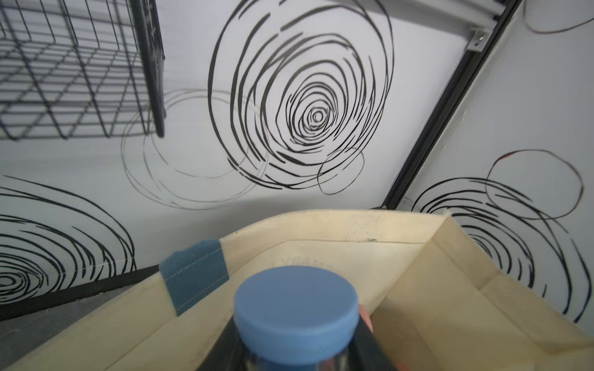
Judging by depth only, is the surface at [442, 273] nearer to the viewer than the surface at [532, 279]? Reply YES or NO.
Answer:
YES
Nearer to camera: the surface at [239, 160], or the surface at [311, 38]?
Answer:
the surface at [311, 38]
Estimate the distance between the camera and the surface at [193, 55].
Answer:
approx. 0.239 m
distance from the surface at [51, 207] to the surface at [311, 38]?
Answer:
approx. 0.398 m
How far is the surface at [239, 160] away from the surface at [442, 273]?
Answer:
approx. 0.301 m
